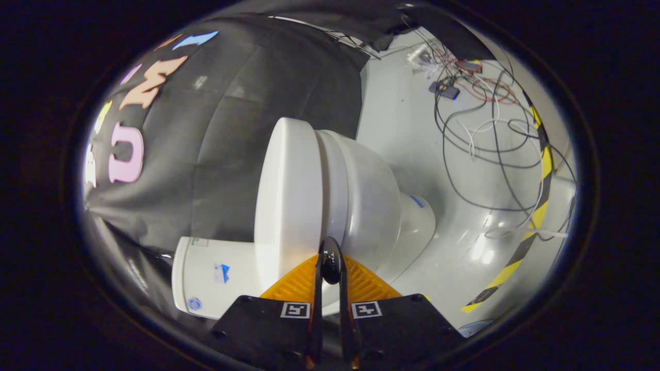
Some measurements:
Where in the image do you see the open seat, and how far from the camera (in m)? I can't tell, because I don't see any open seat.
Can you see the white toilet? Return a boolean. true
